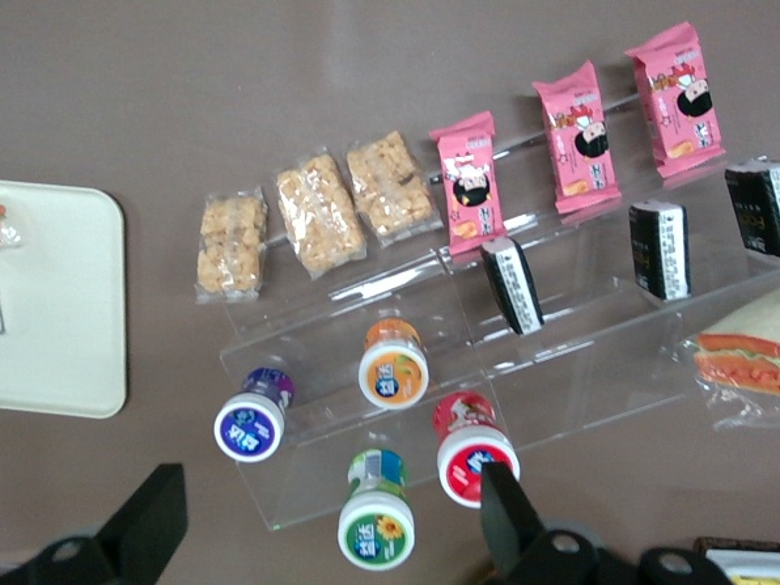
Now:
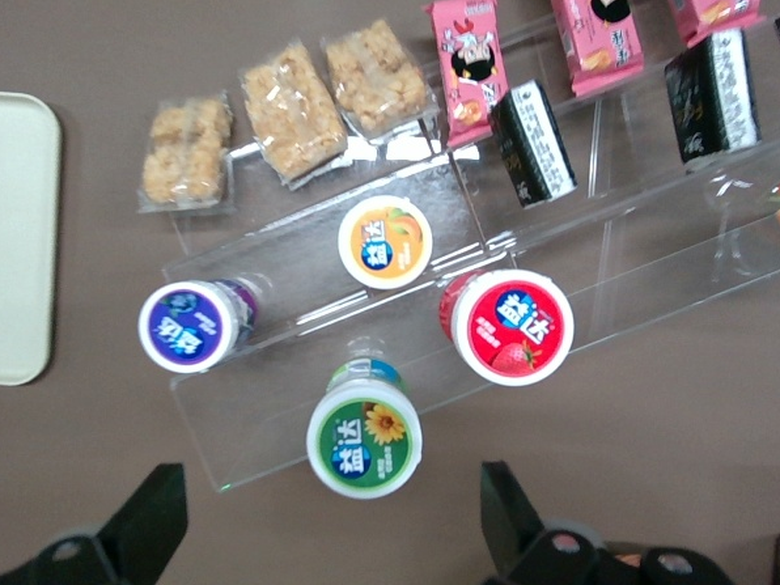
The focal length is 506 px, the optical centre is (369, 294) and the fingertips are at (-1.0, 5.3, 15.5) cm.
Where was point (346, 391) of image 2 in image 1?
[363, 506]
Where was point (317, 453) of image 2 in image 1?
[344, 542]
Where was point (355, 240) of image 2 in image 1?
[371, 375]
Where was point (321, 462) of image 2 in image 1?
[347, 548]
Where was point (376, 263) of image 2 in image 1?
[386, 393]
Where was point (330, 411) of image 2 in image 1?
[353, 519]
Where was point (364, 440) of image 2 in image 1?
[376, 537]
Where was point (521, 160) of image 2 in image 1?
[501, 301]
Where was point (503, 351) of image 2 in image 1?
[470, 487]
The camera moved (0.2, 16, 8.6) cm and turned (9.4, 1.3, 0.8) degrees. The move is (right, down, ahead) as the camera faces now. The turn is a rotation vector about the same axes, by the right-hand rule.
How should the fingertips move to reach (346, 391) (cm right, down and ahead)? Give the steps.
In image 1: (363, 506)
Lens distortion: small
Without the rotation = (363, 506) rotated by (-9.4, -1.3, -0.8) degrees = (354, 612)
Disparity in y = 612 - 391 = 221 px
Pixels from centre = 612 - 294 = 318 px
Depth = (focal length · move down - pixels from centre · move ahead) / disparity = (506 · 16 - 318 · 8.6) / 221 = (8096 - 2734.8) / 221 = 5361.2 / 221 = 24.3 cm
Right of the camera = (x - centre x) · depth / focal length = (346 - 369) · 24.3 / 506 = -1.1 cm
Down from the camera = (y - centre y) · depth / focal length = (391 - 294) · 24.3 / 506 = 4.7 cm
From the fingertips = (right, down, depth) - fingertips = (-1.1, 4.7, 24.3) - (-1.0, 5.3, 15.5) = (-0.1, -0.6, 8.8) cm
Would closing now pinch that exact spot? no
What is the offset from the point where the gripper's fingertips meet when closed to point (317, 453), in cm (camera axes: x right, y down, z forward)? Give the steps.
In image 1: (344, 542)
Lens distortion: small
Without the rotation = (344, 542) rotated by (-9.4, -1.3, -0.8) degrees = (334, 656)
Disparity in y = 656 - 453 = 203 px
Pixels from centre = 656 - 294 = 362 px
Depth = (focal length · move down - pixels from centre · move ahead) / disparity = (506 · 16 - 362 · 8.6) / 203 = (8096 - 3113.2) / 203 = 4982.8 / 203 = 24.5 cm
Right of the camera = (x - centre x) · depth / focal length = (317 - 369) · 24.5 / 506 = -2.5 cm
Down from the camera = (y - centre y) · depth / focal length = (453 - 294) · 24.5 / 506 = 7.7 cm
From the fingertips = (right, down, depth) - fingertips = (-2.5, 7.7, 24.5) - (-1.0, 5.3, 15.5) = (-1.5, 2.4, 9.0) cm
Would closing now pinch that exact spot? no
